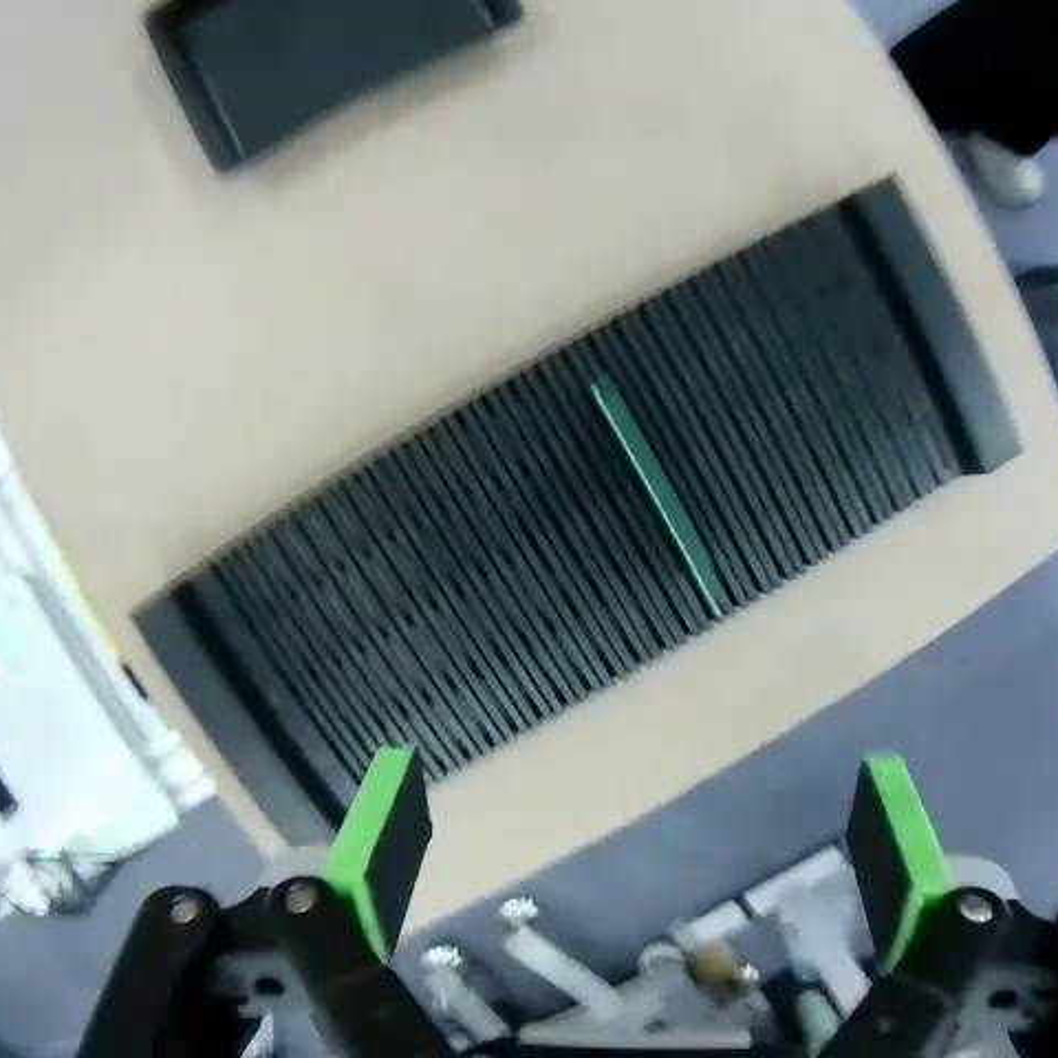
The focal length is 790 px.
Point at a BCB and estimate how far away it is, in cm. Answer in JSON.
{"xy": [653, 497], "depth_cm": 41.6}
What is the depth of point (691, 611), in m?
0.437
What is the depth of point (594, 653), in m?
0.431
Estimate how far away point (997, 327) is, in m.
0.457
